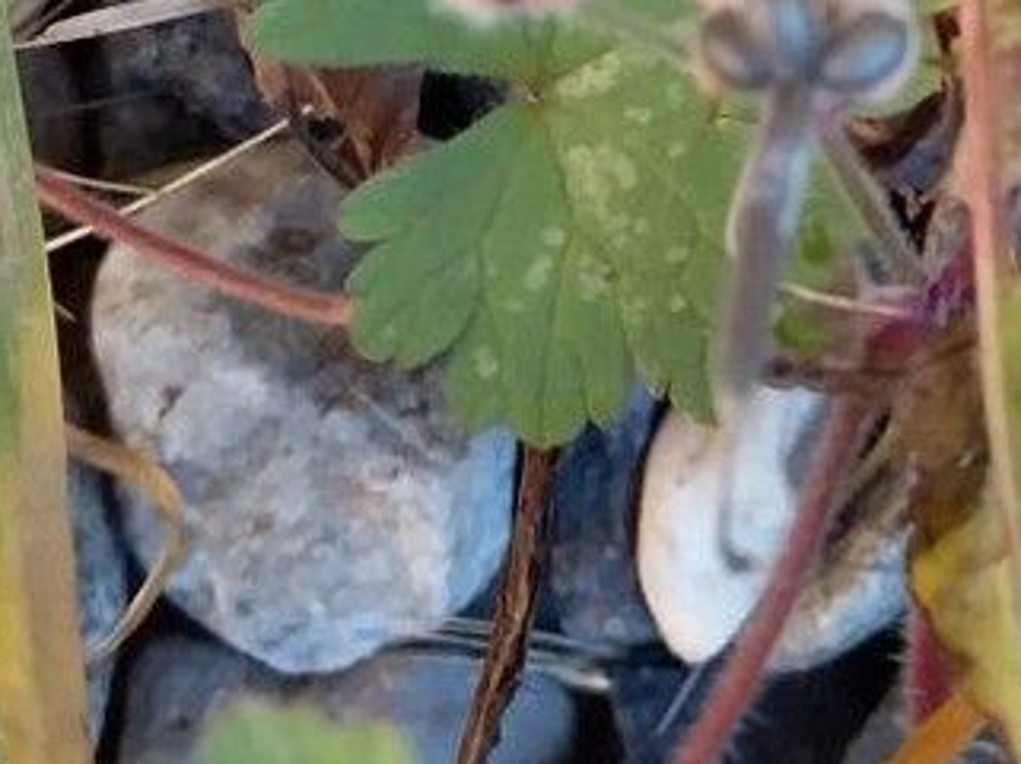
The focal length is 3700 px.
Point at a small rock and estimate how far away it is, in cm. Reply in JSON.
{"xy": [294, 434], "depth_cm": 20.0}
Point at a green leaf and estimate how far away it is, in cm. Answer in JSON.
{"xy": [590, 109], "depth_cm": 18.1}
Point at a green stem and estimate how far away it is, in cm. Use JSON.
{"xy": [4, 345], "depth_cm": 19.0}
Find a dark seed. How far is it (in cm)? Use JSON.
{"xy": [787, 27], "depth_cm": 13.2}
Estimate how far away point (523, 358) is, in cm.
18.1
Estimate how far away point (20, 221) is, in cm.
19.2
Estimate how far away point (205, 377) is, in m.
0.200
